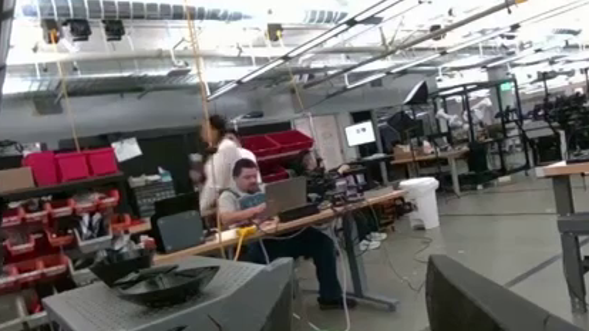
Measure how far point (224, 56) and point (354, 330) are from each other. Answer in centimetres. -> 325.9 cm.
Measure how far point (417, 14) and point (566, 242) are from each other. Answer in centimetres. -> 333.3 cm.
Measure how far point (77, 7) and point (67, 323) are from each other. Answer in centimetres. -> 359.8 cm.
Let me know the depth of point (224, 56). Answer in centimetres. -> 491.1 cm.
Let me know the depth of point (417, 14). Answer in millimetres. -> 5027 mm.
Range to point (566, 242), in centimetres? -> 238.2 cm.
